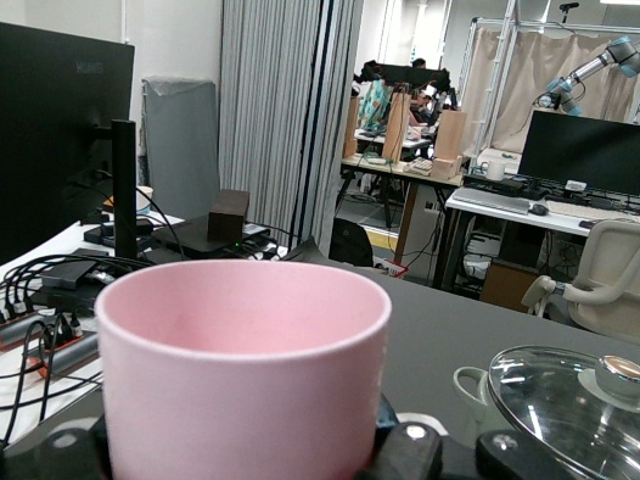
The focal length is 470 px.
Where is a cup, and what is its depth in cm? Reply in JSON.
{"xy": [241, 380], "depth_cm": 8.0}
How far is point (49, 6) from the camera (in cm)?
216.5
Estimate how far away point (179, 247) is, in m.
1.020
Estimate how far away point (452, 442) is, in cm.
11.0
